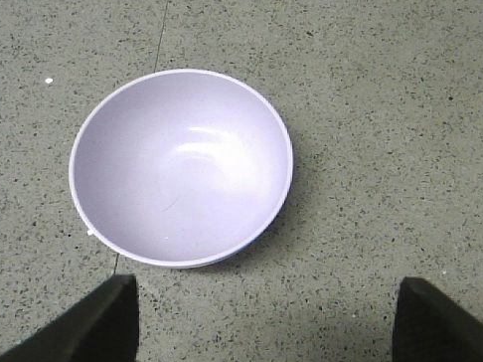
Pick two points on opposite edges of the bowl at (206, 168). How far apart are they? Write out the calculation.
Physical size ≈ 13.3 cm
Edges: (70, 168), (291, 168)
Apparent size = 291 - 70 = 221 px
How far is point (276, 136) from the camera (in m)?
0.312
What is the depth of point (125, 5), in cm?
42.7
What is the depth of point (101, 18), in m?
0.421
